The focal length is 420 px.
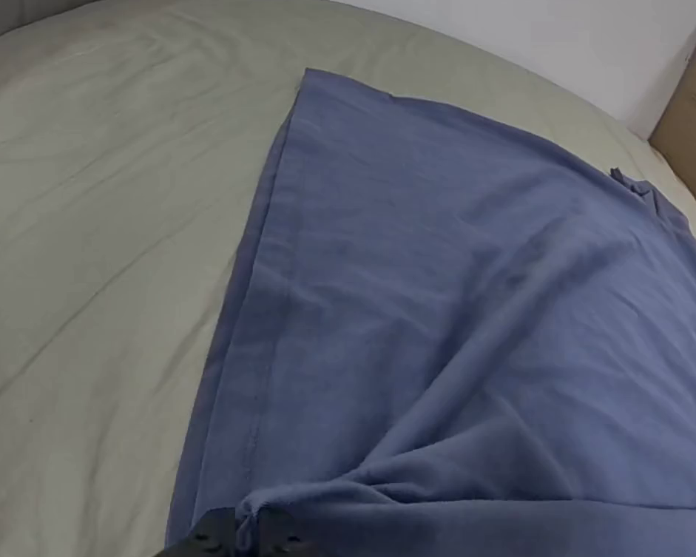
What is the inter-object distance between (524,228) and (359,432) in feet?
0.741

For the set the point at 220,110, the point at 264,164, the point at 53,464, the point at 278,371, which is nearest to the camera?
the point at 53,464

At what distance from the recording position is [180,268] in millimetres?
193

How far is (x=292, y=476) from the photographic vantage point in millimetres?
136

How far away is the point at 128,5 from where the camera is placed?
1.973ft

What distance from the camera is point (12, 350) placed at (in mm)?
133

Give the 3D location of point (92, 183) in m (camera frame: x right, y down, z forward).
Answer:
(-0.153, -0.063, 0.222)

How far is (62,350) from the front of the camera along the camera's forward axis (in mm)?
142

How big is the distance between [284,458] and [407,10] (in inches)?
44.21

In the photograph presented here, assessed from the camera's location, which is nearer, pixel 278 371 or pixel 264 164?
pixel 278 371

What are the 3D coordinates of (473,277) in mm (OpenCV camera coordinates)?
(76, -2, 248)

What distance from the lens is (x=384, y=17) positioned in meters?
0.906

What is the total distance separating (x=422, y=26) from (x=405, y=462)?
1098 millimetres

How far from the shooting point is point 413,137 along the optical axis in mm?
371

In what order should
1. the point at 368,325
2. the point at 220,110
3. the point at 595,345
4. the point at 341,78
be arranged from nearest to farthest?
the point at 368,325
the point at 595,345
the point at 220,110
the point at 341,78

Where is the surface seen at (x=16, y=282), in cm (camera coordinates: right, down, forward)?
(-15.5, -0.3, 15.7)

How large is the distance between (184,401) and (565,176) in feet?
1.454

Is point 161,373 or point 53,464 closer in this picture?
point 53,464

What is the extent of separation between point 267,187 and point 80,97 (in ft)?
0.701

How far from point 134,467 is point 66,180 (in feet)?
0.630

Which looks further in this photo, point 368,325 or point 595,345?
point 595,345

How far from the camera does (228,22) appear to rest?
56.2cm

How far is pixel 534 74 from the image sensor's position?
984mm
